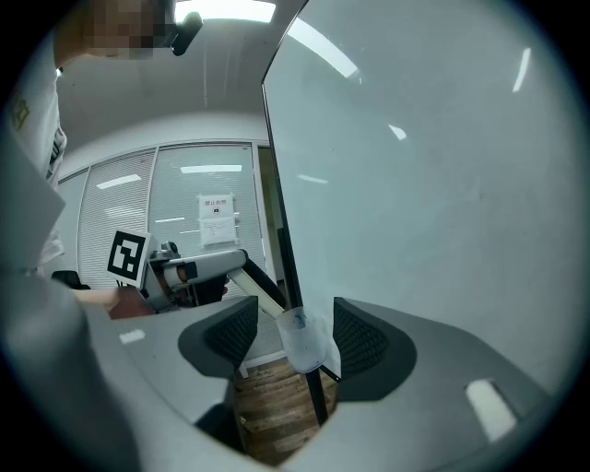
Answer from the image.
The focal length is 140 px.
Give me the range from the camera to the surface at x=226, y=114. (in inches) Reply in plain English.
Judging by eye, the surface at x=226, y=114 is 52.3 in from the camera.
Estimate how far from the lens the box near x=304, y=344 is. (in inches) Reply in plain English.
The range from the camera to the box near x=304, y=344 is 7.2 in.
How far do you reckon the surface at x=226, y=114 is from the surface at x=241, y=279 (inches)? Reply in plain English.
As the crow flies, the surface at x=226, y=114 to the surface at x=241, y=279 is 82.4 in.
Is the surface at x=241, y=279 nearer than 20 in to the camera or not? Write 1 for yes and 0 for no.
1
